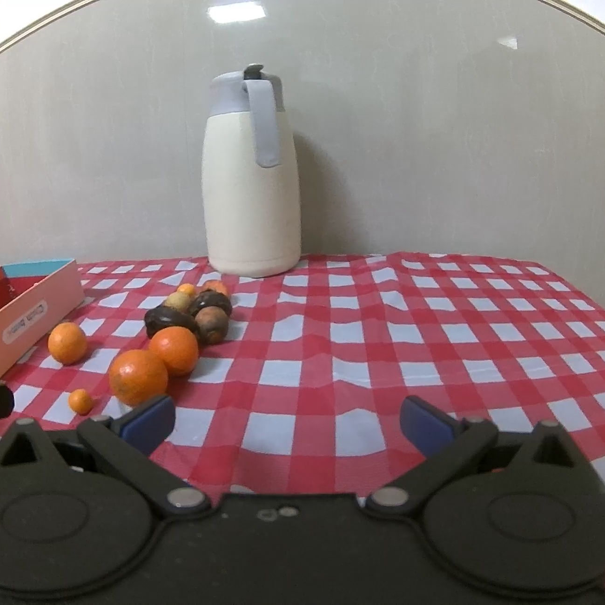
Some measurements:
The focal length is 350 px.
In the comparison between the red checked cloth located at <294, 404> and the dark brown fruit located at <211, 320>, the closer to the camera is the red checked cloth.
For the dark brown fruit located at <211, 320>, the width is 27 millimetres.
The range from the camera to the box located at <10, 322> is 266 millimetres.
